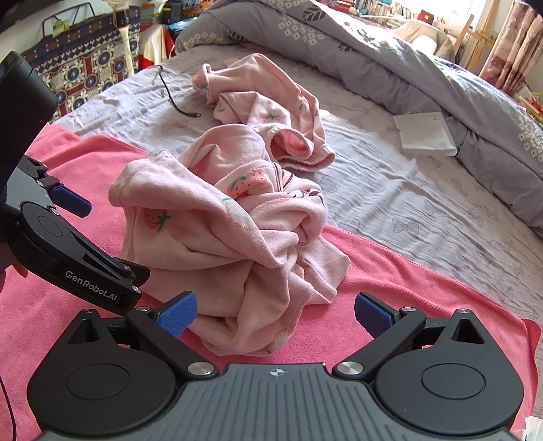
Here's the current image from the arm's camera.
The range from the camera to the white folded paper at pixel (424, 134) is 49 centimetres.
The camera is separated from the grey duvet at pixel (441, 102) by 49 centimetres.
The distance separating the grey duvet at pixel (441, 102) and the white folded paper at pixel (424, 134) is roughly 14 centimetres.
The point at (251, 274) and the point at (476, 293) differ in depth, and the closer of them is the point at (251, 274).
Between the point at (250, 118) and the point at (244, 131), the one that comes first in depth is the point at (244, 131).
